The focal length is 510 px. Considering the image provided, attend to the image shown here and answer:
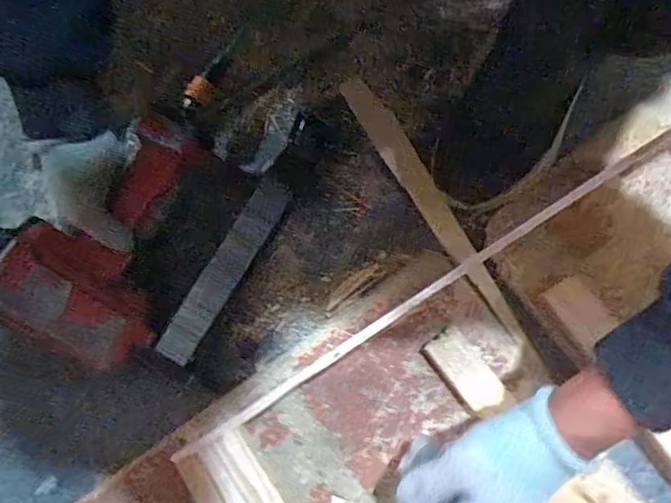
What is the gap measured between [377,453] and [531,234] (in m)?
0.25

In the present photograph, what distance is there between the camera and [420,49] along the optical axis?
56.0cm

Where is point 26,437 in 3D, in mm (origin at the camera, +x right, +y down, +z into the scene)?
(-298, 179, 479)

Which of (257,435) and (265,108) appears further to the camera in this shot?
(265,108)

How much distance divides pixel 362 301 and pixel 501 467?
0.20m

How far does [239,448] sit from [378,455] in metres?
0.13

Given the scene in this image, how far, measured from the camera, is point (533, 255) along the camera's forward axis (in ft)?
1.66

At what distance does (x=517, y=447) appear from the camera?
327 millimetres

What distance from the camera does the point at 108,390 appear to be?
18.21 inches

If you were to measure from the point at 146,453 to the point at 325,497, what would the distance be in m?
0.17

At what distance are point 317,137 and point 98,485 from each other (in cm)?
40.0

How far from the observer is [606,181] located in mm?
505

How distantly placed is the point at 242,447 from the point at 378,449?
0.415ft

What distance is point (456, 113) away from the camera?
0.54 metres

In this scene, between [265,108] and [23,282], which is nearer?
[23,282]

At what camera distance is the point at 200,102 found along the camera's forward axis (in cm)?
51.5

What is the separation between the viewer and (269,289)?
1.649 feet

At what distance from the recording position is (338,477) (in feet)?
1.49

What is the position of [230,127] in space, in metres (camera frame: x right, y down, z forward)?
(-0.113, -0.133, 0.543)

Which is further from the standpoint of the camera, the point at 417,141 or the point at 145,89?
the point at 417,141

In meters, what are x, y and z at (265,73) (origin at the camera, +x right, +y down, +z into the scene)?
(-0.079, -0.200, 0.569)
